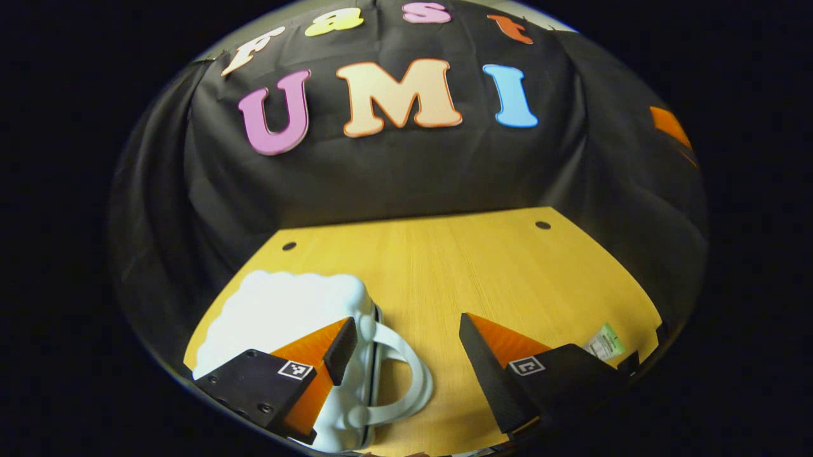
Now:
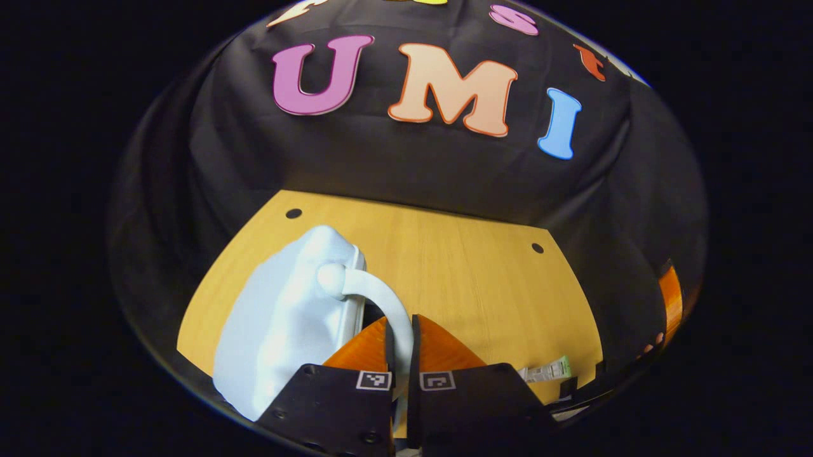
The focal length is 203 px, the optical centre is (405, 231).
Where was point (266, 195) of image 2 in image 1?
[266, 236]
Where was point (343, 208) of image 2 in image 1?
[334, 233]
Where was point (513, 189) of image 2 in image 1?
[494, 173]
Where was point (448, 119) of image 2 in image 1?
[400, 123]
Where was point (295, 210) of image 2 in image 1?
[290, 243]
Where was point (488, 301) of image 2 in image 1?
[499, 290]
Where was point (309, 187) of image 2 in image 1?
[302, 222]
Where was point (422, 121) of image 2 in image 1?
[377, 131]
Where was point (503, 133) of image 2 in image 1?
[458, 120]
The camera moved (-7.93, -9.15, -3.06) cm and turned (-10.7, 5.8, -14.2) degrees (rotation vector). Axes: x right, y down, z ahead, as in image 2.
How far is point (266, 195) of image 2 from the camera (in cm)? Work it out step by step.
Same point in image 1: (266, 236)
Lens distortion: too large to triangulate
Estimated depth ≈ 63.0 cm
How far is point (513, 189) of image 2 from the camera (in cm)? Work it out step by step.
Same point in image 1: (494, 173)
Lens distortion: too large to triangulate
Estimated depth ≈ 60.3 cm
